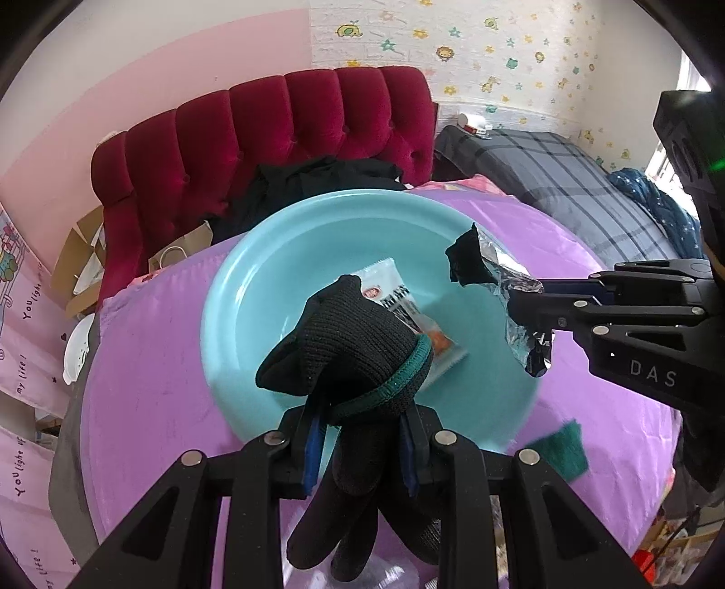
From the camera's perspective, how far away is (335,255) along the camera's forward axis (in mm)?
288

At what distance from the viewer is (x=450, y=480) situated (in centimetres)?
6.4

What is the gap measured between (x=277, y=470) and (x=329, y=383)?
1.59 inches

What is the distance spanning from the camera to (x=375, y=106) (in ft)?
2.673

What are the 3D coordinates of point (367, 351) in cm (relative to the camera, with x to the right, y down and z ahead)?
(0.4, 1.3, 9.9)

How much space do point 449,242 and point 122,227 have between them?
0.940 m

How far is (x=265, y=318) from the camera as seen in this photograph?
25.4 centimetres

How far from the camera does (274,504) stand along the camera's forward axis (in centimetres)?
5.9

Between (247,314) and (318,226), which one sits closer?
(247,314)

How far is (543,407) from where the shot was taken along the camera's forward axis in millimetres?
252

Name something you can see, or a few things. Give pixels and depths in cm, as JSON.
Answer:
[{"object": "black knit glove", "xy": [354, 344], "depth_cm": 9.8}, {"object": "teal basin", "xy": [254, 290], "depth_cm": 24.2}]

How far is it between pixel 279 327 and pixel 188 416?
13.9cm

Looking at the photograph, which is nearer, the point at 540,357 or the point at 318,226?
the point at 540,357

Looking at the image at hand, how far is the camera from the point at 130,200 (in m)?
0.629

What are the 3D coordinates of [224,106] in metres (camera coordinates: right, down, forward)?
(-0.407, -0.645, 0.619)

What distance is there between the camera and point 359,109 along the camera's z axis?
2.649ft

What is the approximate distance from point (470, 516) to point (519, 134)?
178.2 cm

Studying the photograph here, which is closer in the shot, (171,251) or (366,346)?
(366,346)
